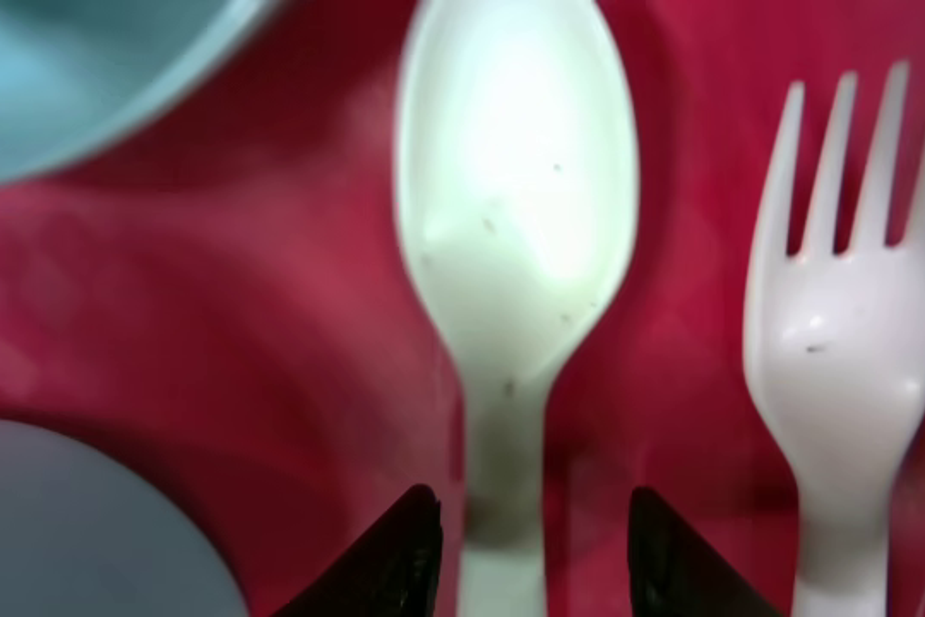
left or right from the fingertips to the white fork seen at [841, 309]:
right
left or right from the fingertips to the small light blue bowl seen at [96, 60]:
left
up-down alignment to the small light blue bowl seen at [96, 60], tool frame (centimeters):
up: 7.0
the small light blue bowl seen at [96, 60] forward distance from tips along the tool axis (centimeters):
1.5
